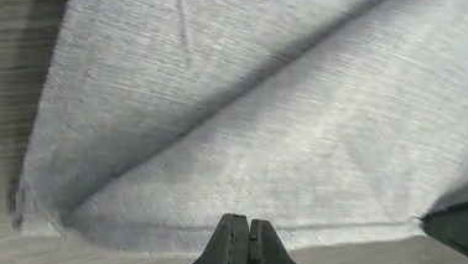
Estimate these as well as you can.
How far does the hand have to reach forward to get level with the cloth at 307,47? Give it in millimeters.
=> About 73 mm
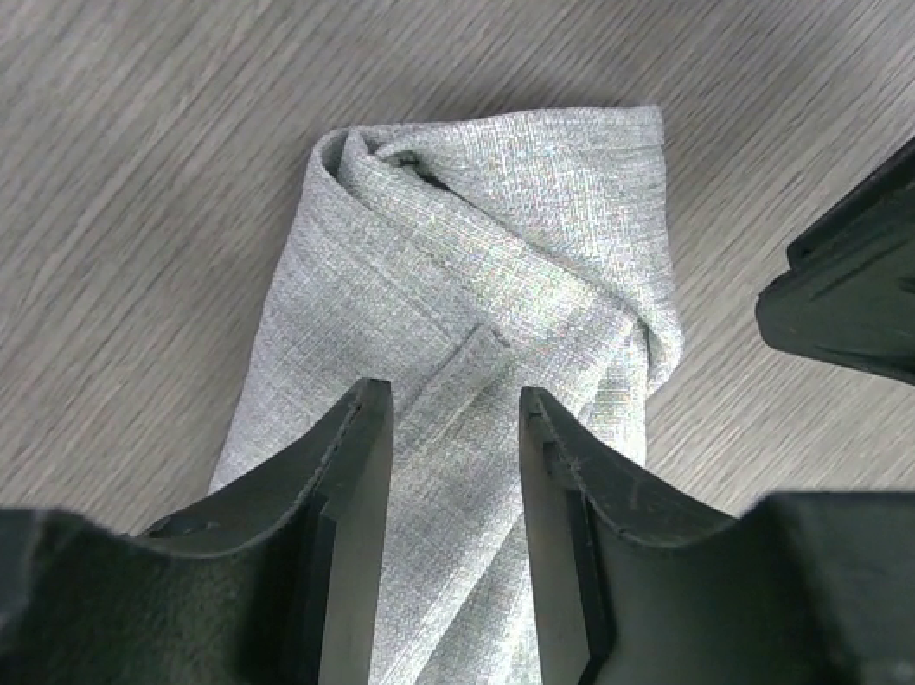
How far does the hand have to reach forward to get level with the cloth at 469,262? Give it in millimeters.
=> About 27 mm
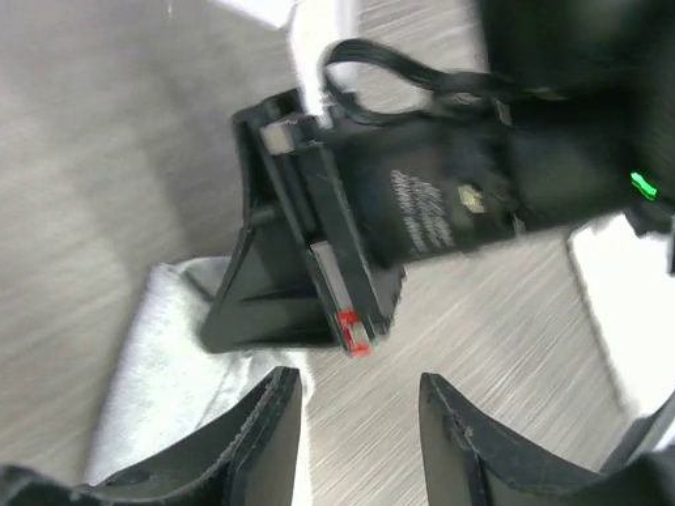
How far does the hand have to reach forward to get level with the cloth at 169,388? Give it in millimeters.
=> About 57 mm
